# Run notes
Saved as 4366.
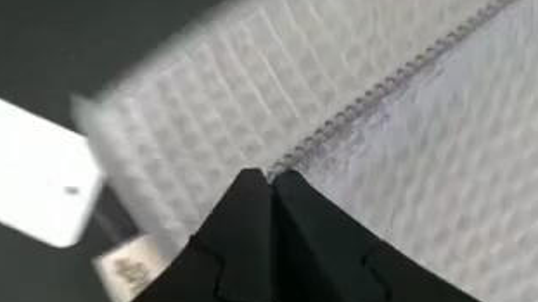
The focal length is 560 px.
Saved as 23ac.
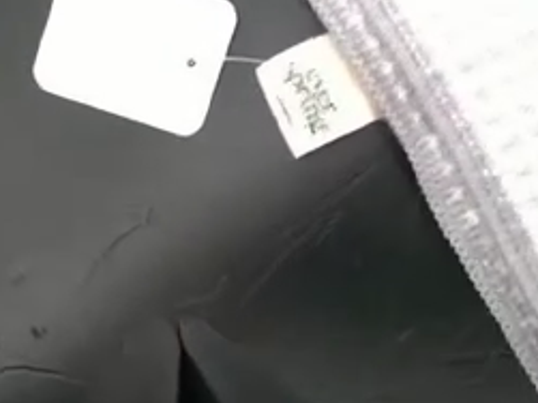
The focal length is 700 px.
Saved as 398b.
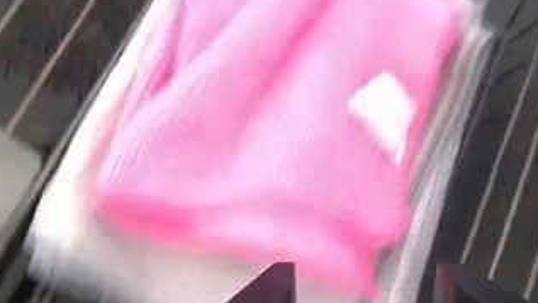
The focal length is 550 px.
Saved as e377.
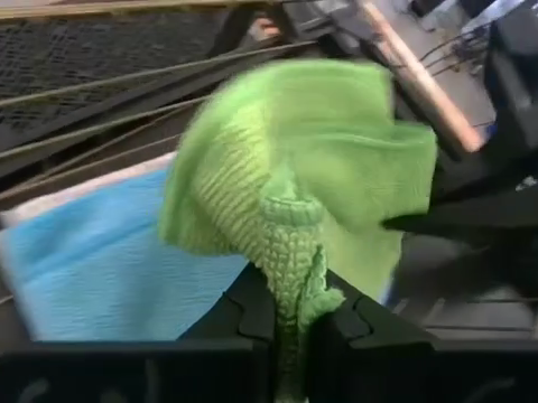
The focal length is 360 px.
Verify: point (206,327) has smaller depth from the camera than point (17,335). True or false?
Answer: True.
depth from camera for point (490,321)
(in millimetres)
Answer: 370 mm.
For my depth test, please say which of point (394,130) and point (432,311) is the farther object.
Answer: Point (432,311).
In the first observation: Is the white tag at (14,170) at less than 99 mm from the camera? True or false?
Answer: False.
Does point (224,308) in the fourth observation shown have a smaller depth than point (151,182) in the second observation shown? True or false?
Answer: True.
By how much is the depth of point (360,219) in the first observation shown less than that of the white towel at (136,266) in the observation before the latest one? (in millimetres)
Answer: 71 mm.
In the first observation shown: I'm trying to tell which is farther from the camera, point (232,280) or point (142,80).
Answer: Point (142,80).
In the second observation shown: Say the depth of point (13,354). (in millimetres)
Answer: 189 mm.
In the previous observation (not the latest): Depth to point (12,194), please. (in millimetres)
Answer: 292 mm.
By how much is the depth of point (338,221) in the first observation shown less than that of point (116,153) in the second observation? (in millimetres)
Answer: 99 mm.
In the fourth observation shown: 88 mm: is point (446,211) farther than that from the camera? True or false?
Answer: True.
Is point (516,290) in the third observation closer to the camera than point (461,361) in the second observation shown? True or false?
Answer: False.
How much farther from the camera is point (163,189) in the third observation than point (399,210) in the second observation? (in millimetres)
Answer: 57 mm.
